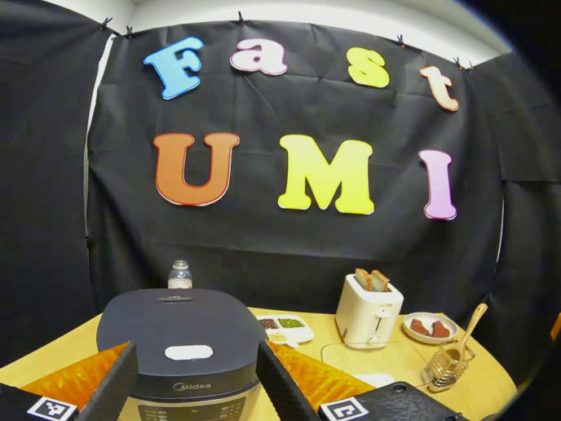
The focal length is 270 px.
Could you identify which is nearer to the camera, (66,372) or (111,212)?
(66,372)

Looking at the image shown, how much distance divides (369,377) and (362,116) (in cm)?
89.0

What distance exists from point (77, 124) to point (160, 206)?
1.641ft

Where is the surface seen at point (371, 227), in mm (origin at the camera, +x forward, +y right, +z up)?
(861, 317, -57)

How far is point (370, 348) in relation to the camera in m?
0.515

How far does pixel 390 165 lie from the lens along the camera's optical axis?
0.869m

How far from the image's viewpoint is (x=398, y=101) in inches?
34.59

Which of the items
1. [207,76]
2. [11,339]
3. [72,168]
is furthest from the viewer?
[207,76]

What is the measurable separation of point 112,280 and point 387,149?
1.162m

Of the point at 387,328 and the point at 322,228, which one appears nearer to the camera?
the point at 387,328

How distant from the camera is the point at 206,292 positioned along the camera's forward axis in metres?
0.404

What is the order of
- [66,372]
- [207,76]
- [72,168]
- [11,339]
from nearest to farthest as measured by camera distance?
1. [66,372]
2. [11,339]
3. [72,168]
4. [207,76]

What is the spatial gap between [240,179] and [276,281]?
15.87 inches

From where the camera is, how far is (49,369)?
0.233 meters

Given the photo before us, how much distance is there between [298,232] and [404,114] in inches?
26.30

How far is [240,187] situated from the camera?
2.764ft

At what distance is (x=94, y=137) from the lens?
774 millimetres

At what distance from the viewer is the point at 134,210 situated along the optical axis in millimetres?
796

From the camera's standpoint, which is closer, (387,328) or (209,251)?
(387,328)

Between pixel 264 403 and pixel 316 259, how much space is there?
57.4cm

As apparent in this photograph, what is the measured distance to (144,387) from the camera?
0.485 ft

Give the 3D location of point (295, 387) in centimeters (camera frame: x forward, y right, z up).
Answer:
(8.3, 1.2, -8.0)

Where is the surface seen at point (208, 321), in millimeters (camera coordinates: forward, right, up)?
(285, -83, -155)
